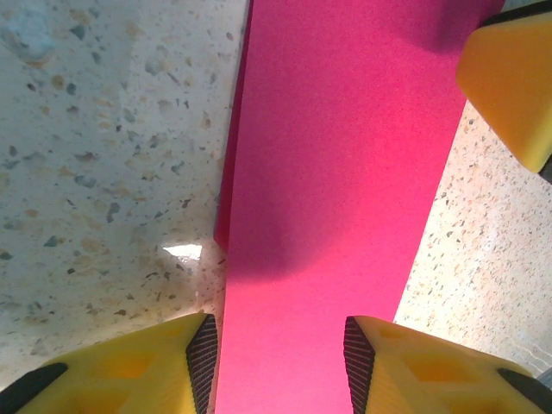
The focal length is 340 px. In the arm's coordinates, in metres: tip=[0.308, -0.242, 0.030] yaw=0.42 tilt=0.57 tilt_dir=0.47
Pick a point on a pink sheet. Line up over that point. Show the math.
Pink sheet: pixel (354, 103)
Spot straight below the gripper: (248, 291)
Offset right in the image ≈ 0.037 m
Offset up in the image ≈ 0.056 m
Image right, in the arm's axes = (cos(yaw), sin(yaw)) = (cos(0.42), sin(0.42)) = (0.913, 0.408)
Image up, in the arm's axes = (-sin(yaw), cos(yaw)) = (-0.408, 0.913)
Move = offset right × image right + offset up × image up = 0.037 × (0.913, 0.408) + 0.056 × (-0.408, 0.913) = (0.011, 0.066) m
New position = tip + move = (0.308, -0.242) + (0.011, 0.066) = (0.319, -0.176) m
Distance to move = √(0.011² + 0.066²) = 0.067 m
Lined up before moving (within 0.02 m)? 0.067 ≥ 0.02, so no
